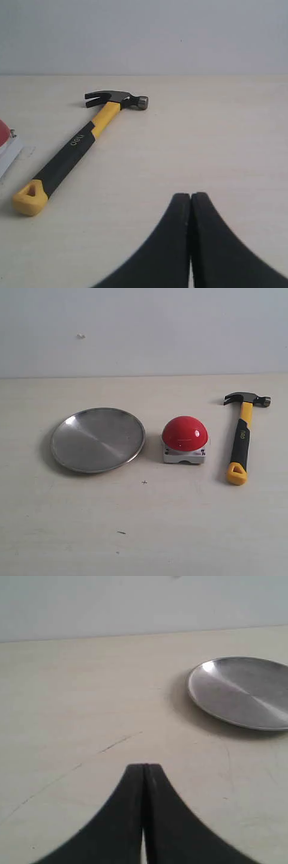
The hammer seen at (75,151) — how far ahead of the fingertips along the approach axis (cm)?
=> 26.1
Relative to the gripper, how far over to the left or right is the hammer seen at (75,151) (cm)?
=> left by 14.7
